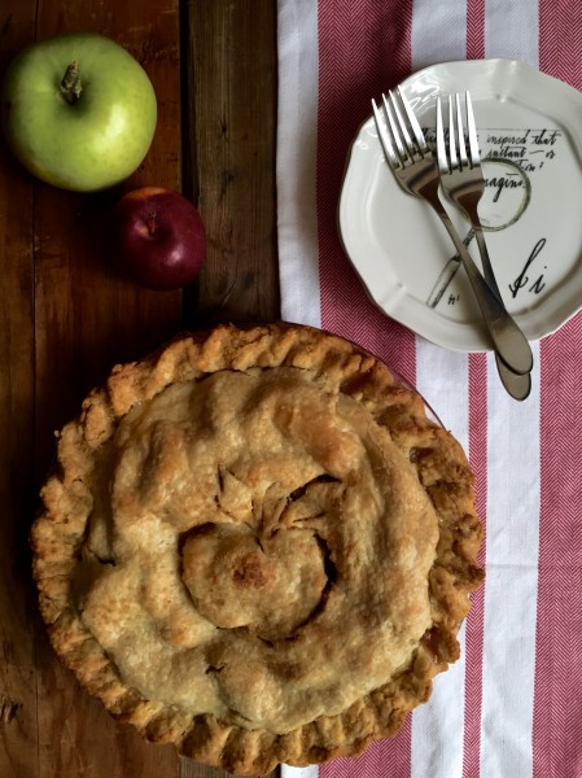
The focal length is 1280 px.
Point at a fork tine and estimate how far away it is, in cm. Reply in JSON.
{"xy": [441, 141], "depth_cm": 71.1}
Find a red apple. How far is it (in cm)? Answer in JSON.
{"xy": [158, 237], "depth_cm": 68.7}
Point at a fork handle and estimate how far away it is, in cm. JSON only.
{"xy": [491, 309], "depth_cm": 71.0}
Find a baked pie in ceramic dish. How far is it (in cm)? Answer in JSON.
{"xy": [257, 546], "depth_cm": 66.7}
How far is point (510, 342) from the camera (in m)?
0.714
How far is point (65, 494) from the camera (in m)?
0.675
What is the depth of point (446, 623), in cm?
67.9
